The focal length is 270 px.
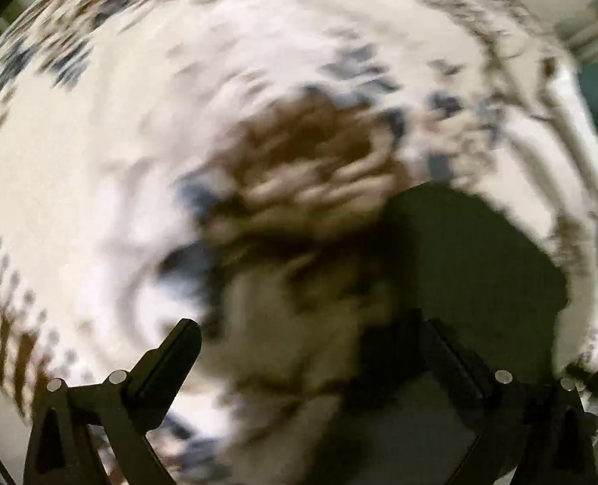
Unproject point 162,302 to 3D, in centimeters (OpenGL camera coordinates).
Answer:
(-9.5, -4.1, -16.3)

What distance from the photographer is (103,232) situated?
164mm

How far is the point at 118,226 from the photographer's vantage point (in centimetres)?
16.7

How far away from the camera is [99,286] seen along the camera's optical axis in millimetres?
158

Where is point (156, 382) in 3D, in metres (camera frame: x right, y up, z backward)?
(-0.049, -0.047, -0.071)

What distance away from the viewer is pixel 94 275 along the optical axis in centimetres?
15.8

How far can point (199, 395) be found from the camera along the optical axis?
159mm

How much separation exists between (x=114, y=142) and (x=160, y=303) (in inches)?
5.60

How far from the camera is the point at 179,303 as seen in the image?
164mm

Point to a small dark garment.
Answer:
(473,264)

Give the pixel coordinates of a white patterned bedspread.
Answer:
[92,165]

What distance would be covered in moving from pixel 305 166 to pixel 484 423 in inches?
6.89

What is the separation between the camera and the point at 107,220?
165mm

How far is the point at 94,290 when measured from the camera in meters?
0.156
